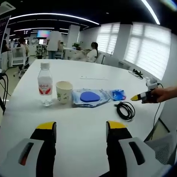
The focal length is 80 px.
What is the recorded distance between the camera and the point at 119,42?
2871mm

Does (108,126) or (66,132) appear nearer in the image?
(108,126)

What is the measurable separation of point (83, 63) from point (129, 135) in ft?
3.63

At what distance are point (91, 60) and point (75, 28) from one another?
454.4 centimetres

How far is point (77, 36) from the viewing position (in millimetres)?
5075

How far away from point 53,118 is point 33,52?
4.73m

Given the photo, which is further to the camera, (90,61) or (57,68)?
(90,61)

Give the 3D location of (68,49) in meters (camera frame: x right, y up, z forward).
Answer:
(-0.789, 1.600, 2.877)

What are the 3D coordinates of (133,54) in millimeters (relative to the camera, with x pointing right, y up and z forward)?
(1739, 1265, 2388)

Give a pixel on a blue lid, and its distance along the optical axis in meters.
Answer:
(88, 97), 0.396 meters

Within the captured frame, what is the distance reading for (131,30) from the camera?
2.19 meters

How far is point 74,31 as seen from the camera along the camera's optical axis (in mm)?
4775

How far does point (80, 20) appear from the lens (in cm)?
376.8

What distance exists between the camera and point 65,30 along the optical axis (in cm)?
505.6

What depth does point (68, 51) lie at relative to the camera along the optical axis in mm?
2896

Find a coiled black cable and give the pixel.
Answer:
[125, 109]

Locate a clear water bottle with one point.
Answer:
[45,84]

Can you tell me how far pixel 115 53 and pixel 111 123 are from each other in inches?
146.05

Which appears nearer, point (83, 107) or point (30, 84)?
point (83, 107)

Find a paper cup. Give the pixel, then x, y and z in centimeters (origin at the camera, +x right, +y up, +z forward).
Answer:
[64, 92], at (-9.2, -1.3, 28.7)

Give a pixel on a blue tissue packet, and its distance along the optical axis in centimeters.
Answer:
(117, 94), 49.8 centimeters

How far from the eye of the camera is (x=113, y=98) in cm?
45.6

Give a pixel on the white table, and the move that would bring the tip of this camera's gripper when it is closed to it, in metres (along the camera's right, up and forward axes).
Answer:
(82, 121), offset (-0.007, -0.076, 0.151)
